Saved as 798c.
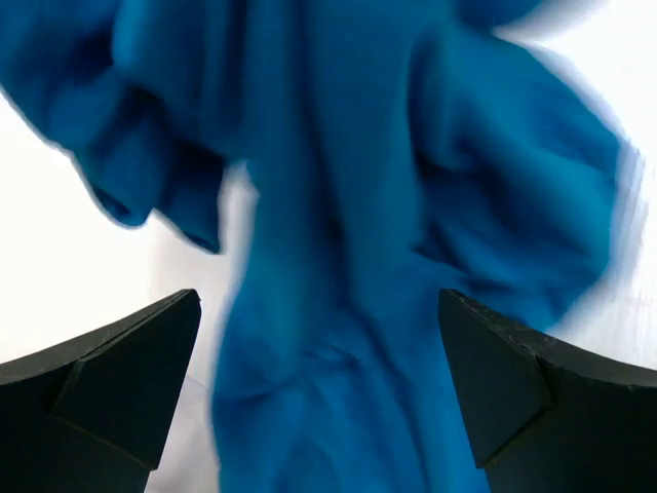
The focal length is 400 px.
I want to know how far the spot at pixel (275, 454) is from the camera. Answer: Roughly 23.7 centimetres
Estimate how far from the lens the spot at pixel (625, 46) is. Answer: Roughly 22.7 centimetres
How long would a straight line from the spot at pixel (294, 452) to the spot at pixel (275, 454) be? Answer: Roughly 1.1 centimetres
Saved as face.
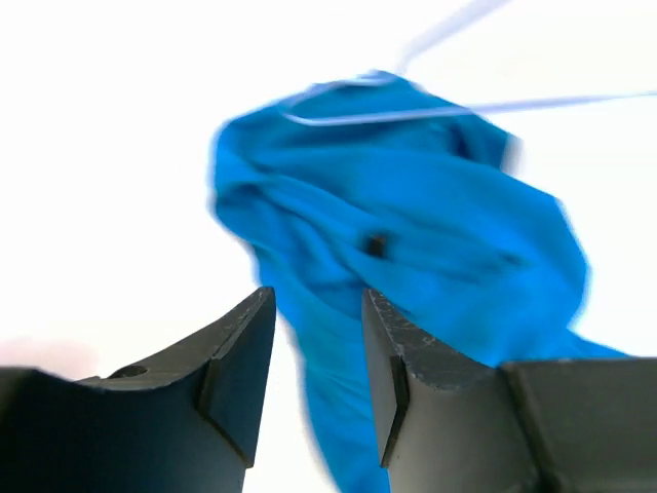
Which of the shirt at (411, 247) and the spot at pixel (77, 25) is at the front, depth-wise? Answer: The shirt at (411, 247)
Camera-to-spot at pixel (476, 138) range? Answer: Roughly 26.6 centimetres
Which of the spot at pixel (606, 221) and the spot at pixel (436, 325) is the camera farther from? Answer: The spot at pixel (606, 221)
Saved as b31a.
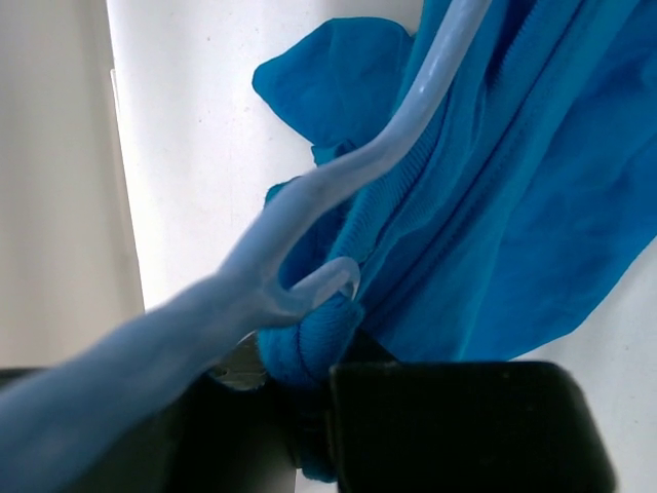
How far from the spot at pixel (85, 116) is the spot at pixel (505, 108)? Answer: Roughly 50.7 centimetres
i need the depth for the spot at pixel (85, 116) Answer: Roughly 48.9 centimetres
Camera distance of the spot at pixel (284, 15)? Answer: Roughly 32.7 centimetres
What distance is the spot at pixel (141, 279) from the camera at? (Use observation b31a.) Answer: Roughly 54.4 centimetres
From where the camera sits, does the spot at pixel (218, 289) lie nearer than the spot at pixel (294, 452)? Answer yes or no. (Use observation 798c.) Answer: No
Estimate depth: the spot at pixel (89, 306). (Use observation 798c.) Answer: Roughly 30.6 centimetres
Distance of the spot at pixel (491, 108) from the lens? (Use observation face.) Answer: Roughly 28.0 centimetres
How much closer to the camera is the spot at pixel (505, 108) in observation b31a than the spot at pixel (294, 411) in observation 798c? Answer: 7.0 centimetres
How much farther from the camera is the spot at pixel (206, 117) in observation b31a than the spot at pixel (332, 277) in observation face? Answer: 14.4 centimetres
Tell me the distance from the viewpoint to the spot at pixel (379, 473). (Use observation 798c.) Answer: Roughly 22.3 centimetres
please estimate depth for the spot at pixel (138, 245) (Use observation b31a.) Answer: Roughly 52.6 centimetres
